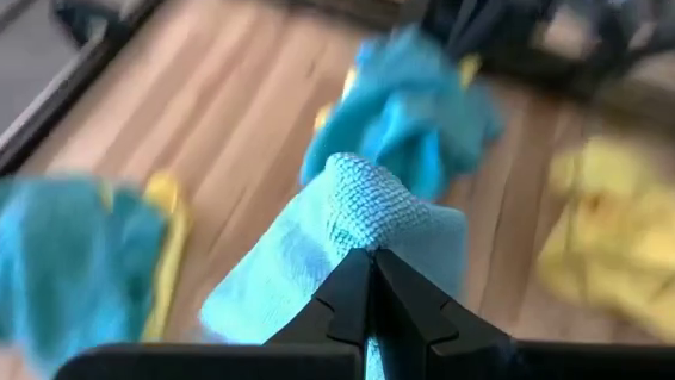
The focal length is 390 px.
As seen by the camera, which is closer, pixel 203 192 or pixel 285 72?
pixel 203 192

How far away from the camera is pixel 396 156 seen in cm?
35.8

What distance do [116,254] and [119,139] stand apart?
0.157 meters

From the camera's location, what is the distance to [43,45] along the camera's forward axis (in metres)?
1.561

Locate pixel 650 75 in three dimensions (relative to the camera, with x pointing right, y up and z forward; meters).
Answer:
(0.404, 0.148, 0.498)

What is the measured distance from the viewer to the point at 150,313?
0.337 metres

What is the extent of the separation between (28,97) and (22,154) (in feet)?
4.467

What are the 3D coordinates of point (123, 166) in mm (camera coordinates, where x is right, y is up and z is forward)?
(-233, 26, 419)

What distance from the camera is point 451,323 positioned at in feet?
0.211

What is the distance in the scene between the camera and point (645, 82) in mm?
492

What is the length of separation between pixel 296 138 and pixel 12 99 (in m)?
1.557

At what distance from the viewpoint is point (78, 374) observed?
3.5 centimetres

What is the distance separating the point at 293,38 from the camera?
0.513 meters

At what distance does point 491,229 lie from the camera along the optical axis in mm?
414

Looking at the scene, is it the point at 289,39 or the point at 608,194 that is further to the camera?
the point at 289,39

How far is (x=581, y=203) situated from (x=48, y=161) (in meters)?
0.565

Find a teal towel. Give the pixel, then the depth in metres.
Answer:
(364, 217), 0.112 metres

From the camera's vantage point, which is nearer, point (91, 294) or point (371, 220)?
point (371, 220)
